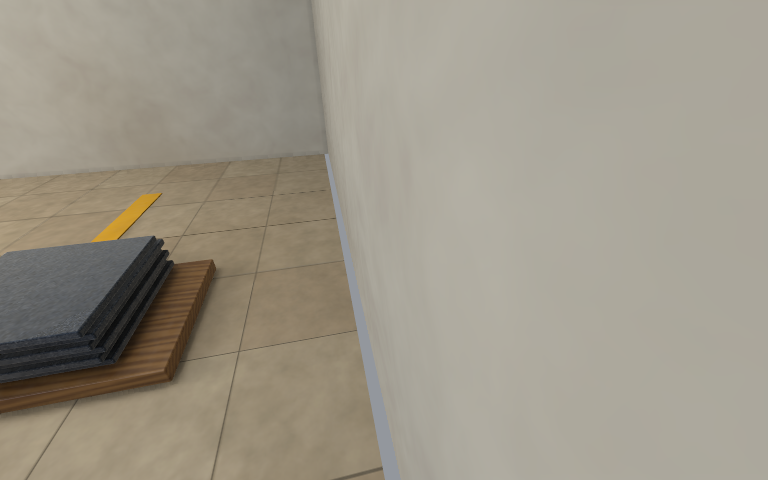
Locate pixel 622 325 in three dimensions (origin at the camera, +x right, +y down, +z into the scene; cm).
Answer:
(10.9, 3.9, 14.1)

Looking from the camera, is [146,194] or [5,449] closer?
[5,449]

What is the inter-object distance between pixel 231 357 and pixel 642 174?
5.255 ft

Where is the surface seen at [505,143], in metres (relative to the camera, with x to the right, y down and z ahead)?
(0.083, -0.066, 0.211)

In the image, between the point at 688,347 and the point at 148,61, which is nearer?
the point at 688,347

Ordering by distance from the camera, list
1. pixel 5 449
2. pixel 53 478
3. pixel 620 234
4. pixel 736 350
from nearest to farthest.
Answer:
1. pixel 736 350
2. pixel 620 234
3. pixel 53 478
4. pixel 5 449

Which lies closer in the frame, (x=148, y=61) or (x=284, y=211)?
(x=284, y=211)

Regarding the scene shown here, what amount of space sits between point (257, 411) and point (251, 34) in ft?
11.68

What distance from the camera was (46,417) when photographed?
1.18 meters

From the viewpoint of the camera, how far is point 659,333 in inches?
4.92

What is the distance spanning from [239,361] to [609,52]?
5.183 ft

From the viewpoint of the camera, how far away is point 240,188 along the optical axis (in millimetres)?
3066

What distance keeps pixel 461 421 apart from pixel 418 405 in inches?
9.70

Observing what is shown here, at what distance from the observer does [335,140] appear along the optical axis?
2.12 m

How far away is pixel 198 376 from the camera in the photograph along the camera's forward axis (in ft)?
4.32

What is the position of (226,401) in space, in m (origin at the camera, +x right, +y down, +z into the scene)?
(-0.626, 0.642, 1.223)

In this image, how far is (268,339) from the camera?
147.9 centimetres

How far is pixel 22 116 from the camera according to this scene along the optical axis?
3.15m

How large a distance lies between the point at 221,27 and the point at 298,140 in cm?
130.0

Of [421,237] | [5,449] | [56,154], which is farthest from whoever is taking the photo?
[56,154]

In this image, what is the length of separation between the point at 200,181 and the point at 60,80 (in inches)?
63.99

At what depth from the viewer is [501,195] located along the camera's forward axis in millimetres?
224

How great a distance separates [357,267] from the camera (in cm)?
163.9
